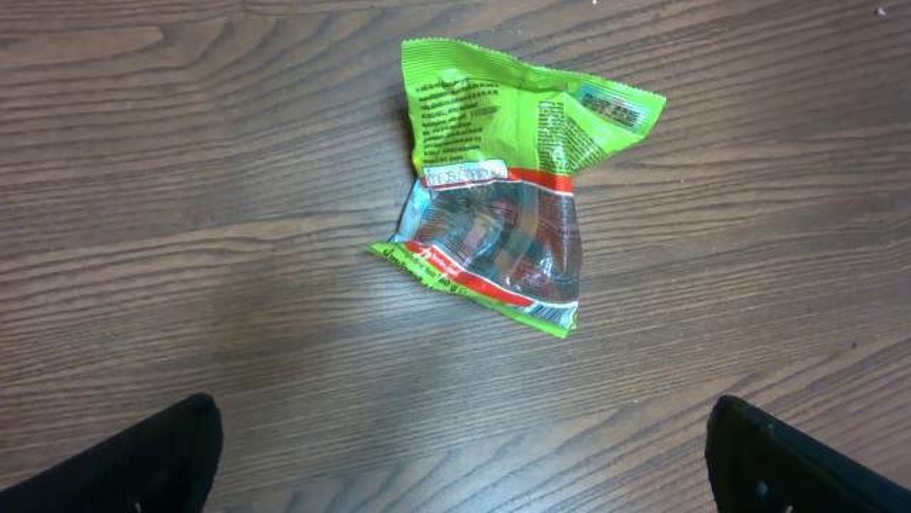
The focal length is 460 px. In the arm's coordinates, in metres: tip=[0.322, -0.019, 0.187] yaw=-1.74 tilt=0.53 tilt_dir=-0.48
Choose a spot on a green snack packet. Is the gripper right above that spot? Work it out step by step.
Green snack packet: pixel (517, 121)
Where the gripper would land: (400, 328)
Error right in the image ≈ 0.057 m
Error up in the image ≈ 0.114 m
Image right, in the arm's axes = (cos(yaw), sin(yaw)) = (cos(-1.74), sin(-1.74)) = (-0.168, -0.986)
Image up, in the arm's axes = (-sin(yaw), cos(yaw)) = (0.986, -0.168)
Move = error right · image right + error up · image up = 0.057 · (-0.168, -0.986) + 0.114 · (0.986, -0.168) = (0.103, -0.075) m
New position = tip + move = (0.322, -0.019) + (0.103, -0.075) = (0.425, -0.094) m
Distance to move = √(0.103² + (-0.075)²) = 0.127 m
Lined up (within 0.02 m)? 0.127 ≥ 0.02, so no
